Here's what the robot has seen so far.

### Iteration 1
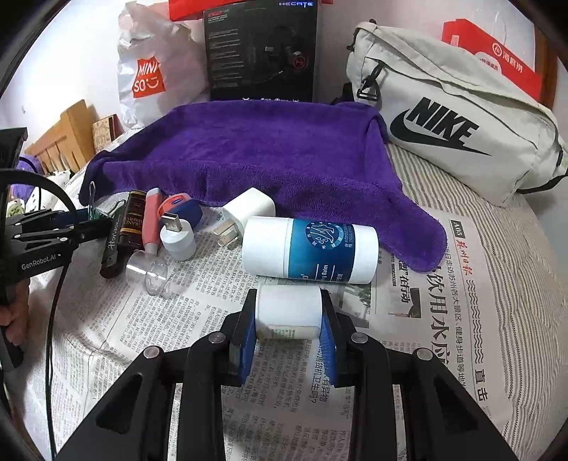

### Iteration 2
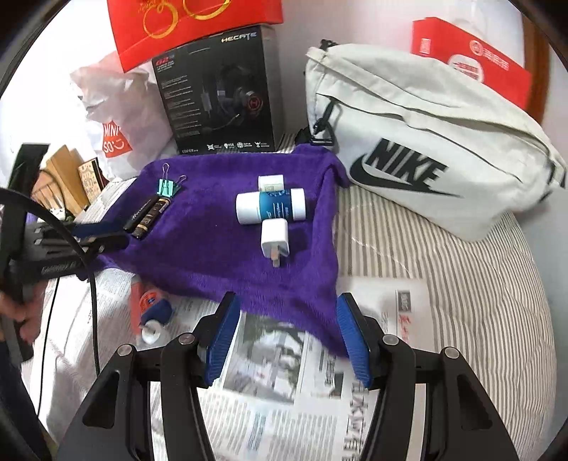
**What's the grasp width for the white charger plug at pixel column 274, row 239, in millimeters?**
26 millimetres.

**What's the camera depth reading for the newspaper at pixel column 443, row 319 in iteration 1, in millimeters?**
112 millimetres.

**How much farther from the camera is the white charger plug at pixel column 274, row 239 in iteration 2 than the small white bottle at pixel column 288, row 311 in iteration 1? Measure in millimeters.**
107 millimetres.

